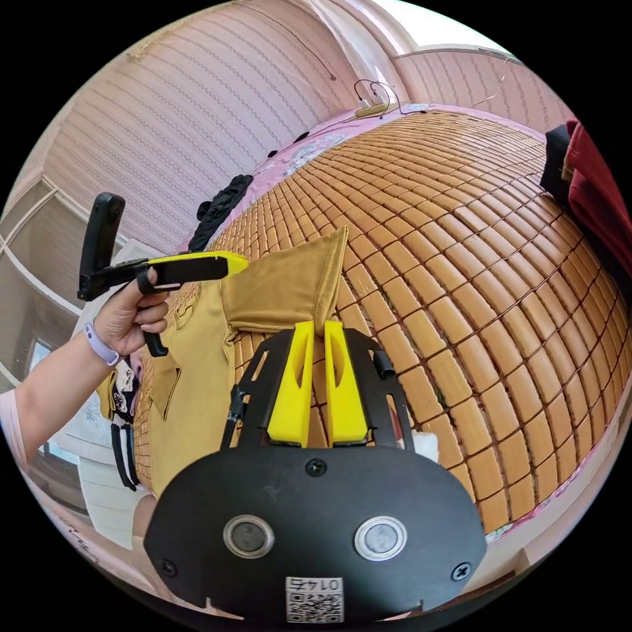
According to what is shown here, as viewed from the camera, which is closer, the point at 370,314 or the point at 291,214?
the point at 370,314

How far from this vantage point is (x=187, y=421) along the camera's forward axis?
0.256m

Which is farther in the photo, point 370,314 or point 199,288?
point 199,288

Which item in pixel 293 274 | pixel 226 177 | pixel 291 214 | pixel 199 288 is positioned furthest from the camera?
pixel 226 177

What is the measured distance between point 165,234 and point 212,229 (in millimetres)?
1225

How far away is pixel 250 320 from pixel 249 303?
0.045m

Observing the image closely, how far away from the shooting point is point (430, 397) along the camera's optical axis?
0.362 feet

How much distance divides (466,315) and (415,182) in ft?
0.688

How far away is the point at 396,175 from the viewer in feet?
0.726

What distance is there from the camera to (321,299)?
0.188 m

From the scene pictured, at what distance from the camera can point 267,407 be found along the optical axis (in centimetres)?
6.7

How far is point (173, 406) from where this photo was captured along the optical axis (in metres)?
0.304

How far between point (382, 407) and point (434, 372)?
3.07 inches

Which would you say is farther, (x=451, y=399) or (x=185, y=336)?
(x=185, y=336)

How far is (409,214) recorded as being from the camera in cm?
17.9

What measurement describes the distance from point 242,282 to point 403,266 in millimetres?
269

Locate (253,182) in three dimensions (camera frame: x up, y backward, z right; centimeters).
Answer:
(74.3, -78.9, -33.8)

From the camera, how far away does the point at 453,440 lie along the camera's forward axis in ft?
0.292

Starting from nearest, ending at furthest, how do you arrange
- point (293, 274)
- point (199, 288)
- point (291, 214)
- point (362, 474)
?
point (362, 474), point (293, 274), point (291, 214), point (199, 288)

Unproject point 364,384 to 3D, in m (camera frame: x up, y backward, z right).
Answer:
(-0.027, -0.075, 0.020)

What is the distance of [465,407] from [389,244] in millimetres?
167

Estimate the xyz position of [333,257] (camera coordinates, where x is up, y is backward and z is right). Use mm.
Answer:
(75, -208, 20)

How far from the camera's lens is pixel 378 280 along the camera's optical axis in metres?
0.171
